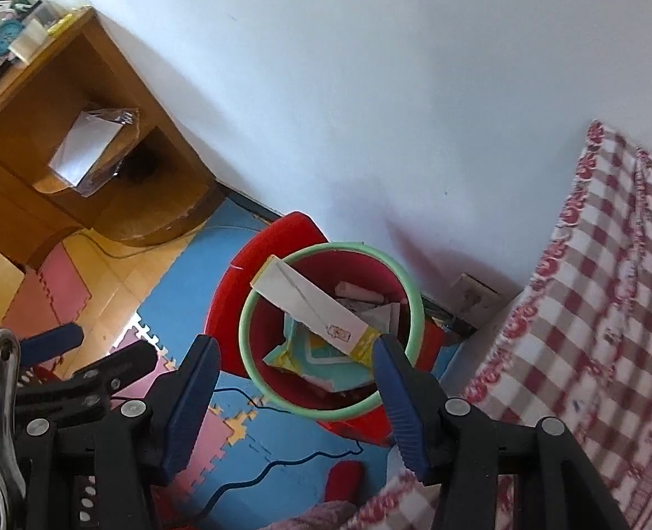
sensor-to-point (213, 159) distance (centimetres) = 88.2
measured depth of the box at (314, 305) (centimetres) = 46.1
point (390, 160) or point (415, 219) farther away = point (415, 219)
camera depth of point (86, 150) (centimetres) = 76.4
the box at (314, 305)–point (415, 219) distance (centimetres) = 20.6
3D distance between point (137, 219) and point (213, 159) (centimetres) = 43.9
